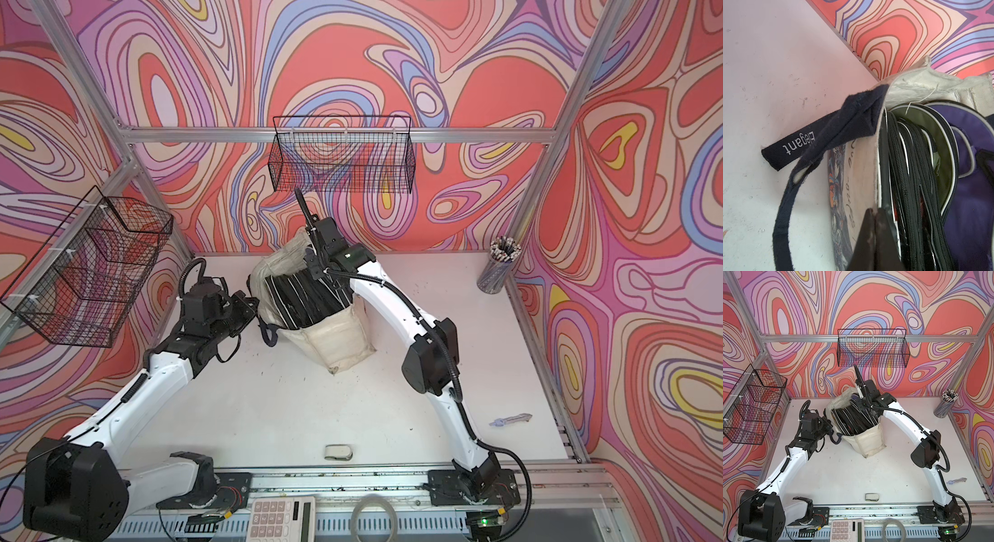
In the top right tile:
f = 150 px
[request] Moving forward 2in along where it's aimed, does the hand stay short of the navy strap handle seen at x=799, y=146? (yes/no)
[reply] yes
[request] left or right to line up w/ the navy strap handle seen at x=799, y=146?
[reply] left
